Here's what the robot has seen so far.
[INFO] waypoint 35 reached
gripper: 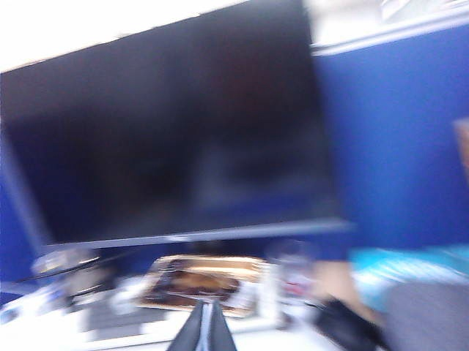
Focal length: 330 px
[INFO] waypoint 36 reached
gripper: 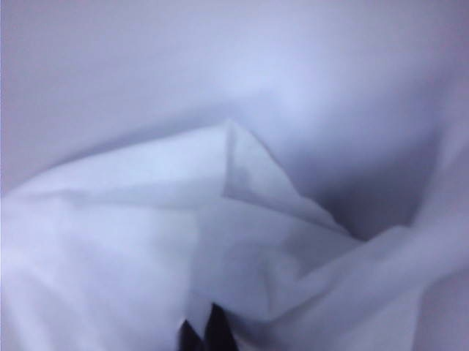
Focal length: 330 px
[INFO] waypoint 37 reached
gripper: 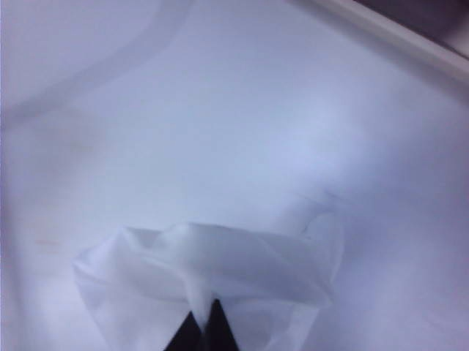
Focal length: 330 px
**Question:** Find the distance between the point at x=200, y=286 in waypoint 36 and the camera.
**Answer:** roughly 109 mm

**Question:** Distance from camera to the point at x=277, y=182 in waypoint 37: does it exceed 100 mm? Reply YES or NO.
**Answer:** YES

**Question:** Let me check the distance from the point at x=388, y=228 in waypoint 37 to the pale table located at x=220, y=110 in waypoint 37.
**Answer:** roughly 125 mm

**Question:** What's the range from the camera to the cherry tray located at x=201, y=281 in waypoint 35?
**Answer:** roughly 658 mm

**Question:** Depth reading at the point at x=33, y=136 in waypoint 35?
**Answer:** roughly 622 mm

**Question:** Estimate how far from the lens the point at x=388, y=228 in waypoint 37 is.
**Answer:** roughly 191 mm

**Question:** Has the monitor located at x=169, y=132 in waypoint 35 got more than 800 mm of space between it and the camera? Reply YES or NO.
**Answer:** NO

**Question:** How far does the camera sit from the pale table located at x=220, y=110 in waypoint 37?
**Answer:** roughly 218 mm

